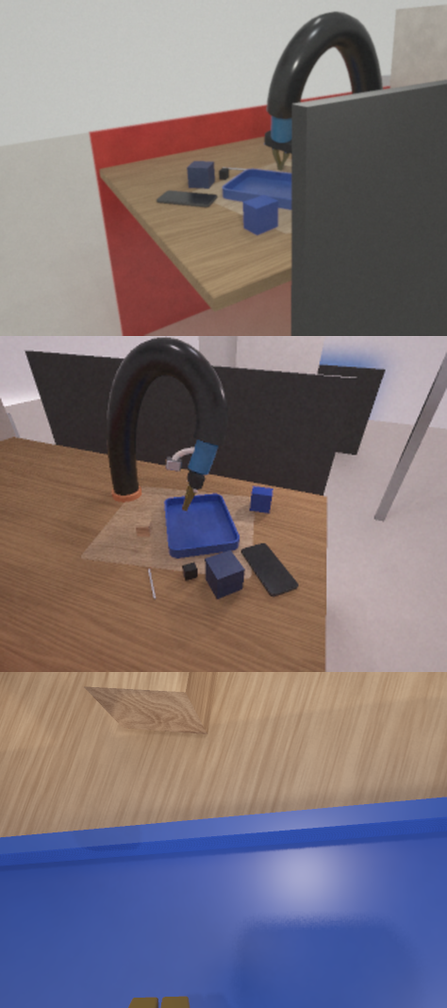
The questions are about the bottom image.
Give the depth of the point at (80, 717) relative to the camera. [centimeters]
17.8

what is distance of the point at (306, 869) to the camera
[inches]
6.0

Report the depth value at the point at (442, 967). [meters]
0.141

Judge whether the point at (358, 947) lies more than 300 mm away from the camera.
No.

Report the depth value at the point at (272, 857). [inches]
6.1

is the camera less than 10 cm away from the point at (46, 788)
No.

